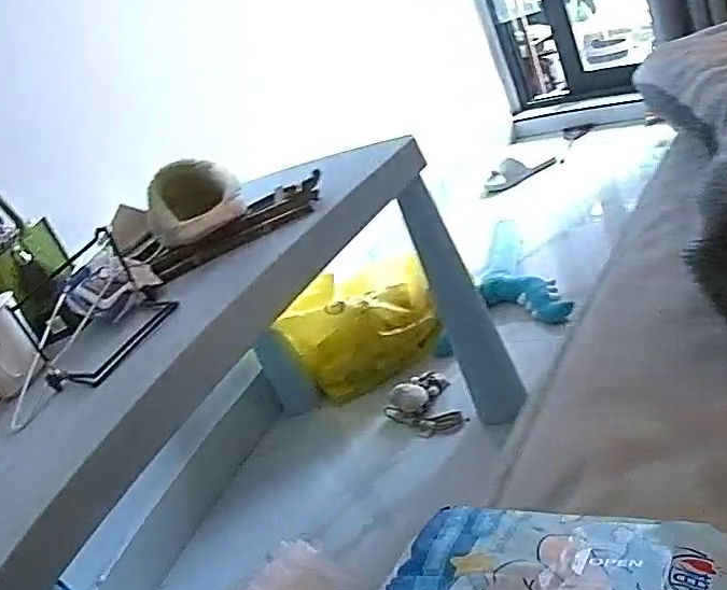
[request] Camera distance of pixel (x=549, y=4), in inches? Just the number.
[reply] 82.5
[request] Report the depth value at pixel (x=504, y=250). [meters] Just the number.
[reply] 1.511
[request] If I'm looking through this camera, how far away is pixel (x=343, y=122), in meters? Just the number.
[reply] 1.606
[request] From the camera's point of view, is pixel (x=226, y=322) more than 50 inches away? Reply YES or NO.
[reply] NO
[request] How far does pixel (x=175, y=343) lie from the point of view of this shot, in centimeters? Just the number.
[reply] 58.2
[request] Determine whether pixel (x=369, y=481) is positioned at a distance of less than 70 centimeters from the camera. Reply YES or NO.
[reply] NO
